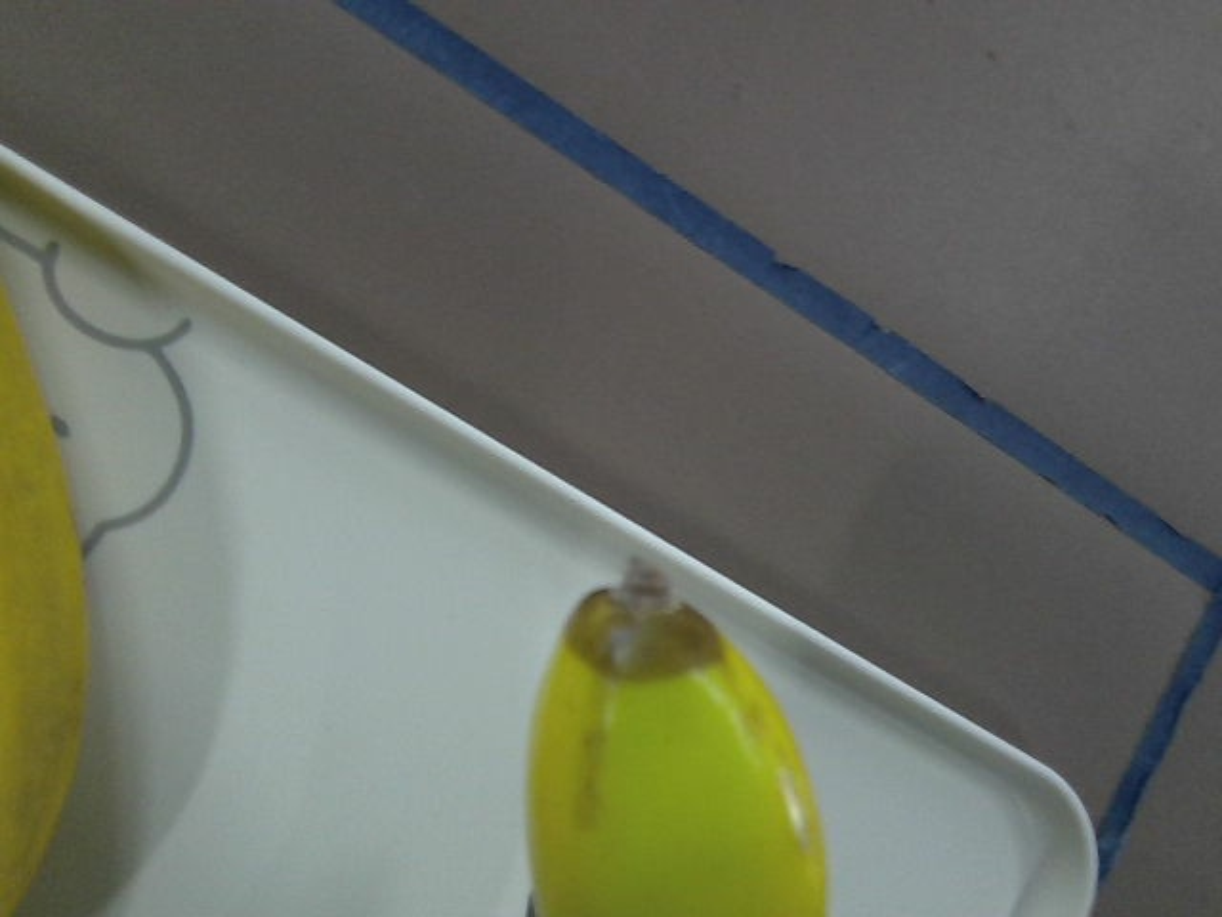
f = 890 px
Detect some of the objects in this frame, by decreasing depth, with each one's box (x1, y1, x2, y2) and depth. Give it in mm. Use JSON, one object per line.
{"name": "blue tape", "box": [1096, 596, 1222, 883], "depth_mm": 253}
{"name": "blue tape", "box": [338, 0, 1222, 592], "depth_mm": 208}
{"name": "white tray", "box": [0, 147, 1096, 917], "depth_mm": 200}

